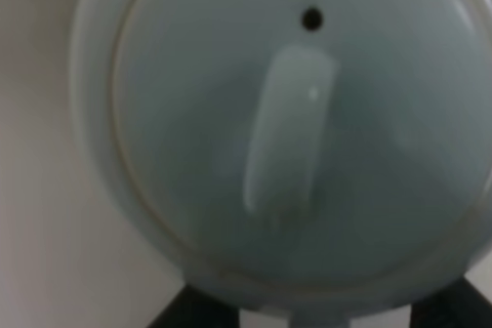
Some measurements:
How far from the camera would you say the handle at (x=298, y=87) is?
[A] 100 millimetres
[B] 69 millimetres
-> B
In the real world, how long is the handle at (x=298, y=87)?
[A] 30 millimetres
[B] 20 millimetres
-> B
